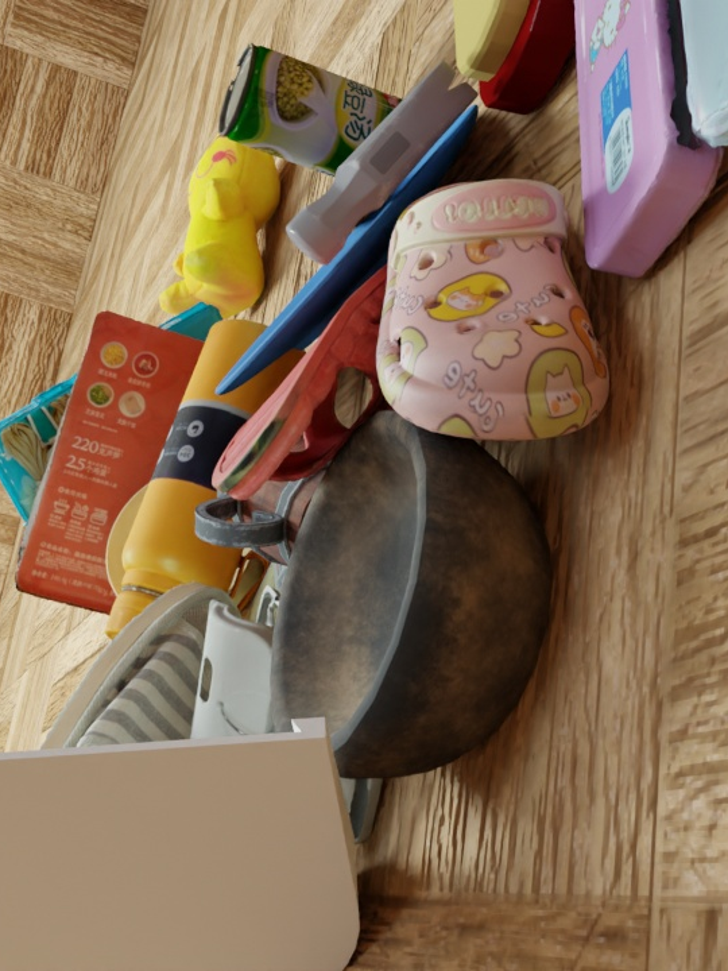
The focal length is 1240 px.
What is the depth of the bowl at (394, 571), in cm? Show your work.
Edges: (387, 409), (387, 777)
Real size across the view ≈ 16.3 cm
Size in the image = 777 - 409 = 368 px
Distance = focal length × real size / size in the image = 1240 × 16.3 / 368 = 54.9 cm
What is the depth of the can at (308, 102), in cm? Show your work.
Edges: (229, 84), (367, 137)
Real size across the view ≈ 10.4 cm
Size in the image = √((367 - 229)² + (137 - 84)²) = 148 px
Distance = focal length × real size / size in the image = 1240 × 10.4 / 148 = 87.1 cm
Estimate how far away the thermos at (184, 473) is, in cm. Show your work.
Edges: (225, 319), (138, 614)
Real size across the view ≈ 20.8 cm
Size in the image = √((225 - 138)² + (614 - 319)²) = 308 px
Distance = focal length × real size / size in the image = 1240 × 20.8 / 308 = 83.7 cm
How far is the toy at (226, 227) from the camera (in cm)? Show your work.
Edges: (222, 136), (177, 314)
Real size across the view ≈ 17.2 cm
Size in the image = √((222 - 177)² + (314 - 136)²) = 184 px
Distance = focal length × real size / size in the image = 1240 × 17.2 / 184 = 115.9 cm
